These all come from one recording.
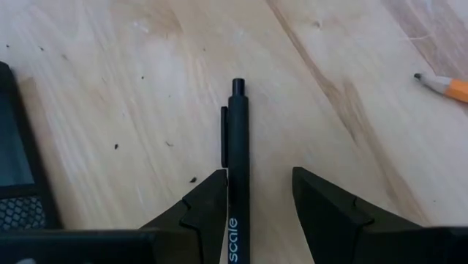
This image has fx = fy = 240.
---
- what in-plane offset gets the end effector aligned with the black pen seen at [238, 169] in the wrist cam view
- left: 1 cm, then up: 1 cm
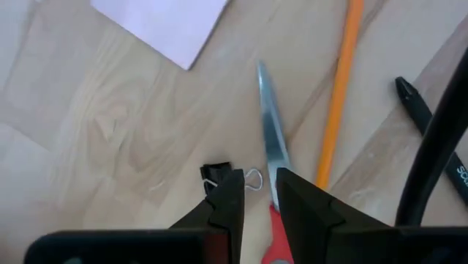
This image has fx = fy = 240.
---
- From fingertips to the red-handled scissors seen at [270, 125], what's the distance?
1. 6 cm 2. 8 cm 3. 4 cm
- 1
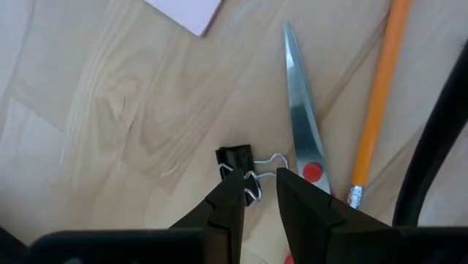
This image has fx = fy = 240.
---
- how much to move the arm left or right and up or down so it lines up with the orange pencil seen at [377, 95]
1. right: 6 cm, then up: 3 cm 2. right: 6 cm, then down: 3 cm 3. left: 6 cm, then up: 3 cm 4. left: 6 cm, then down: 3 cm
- 1
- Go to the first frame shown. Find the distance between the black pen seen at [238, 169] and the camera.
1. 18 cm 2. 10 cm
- 2
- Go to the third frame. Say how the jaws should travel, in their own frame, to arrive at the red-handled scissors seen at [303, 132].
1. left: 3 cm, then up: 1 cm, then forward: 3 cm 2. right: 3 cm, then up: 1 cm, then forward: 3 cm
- 2
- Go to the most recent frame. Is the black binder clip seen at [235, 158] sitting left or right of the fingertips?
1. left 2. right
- 1
